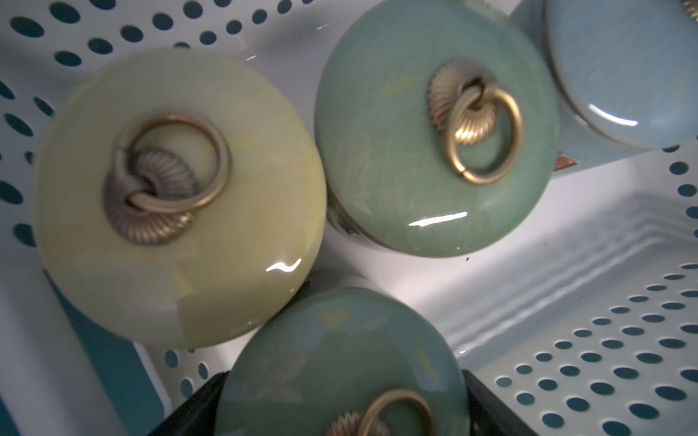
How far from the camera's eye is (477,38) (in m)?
0.070

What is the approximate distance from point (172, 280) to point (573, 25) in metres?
0.133

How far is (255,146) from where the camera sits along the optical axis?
64mm

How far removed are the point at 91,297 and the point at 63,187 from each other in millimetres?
26

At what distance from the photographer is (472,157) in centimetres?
6.6

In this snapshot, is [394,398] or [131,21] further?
[131,21]

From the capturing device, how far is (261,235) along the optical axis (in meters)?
0.063

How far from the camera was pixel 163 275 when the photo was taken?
0.061 m

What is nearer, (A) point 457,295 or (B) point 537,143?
(B) point 537,143

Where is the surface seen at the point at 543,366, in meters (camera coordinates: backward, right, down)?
(-0.146, 0.119, 0.073)

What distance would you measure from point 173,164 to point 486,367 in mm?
196

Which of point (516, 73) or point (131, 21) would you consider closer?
point (516, 73)

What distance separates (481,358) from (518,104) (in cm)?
15.4

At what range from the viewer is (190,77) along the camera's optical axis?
0.063m

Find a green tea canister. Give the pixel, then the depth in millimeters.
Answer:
(340,363), 66 millimeters

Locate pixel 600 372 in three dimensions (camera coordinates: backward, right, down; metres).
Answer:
(-0.129, 0.136, 0.067)

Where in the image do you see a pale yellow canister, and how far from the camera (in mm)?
(178, 196), 58 mm

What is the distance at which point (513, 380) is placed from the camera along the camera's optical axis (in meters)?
0.147

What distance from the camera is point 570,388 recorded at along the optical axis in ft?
0.420
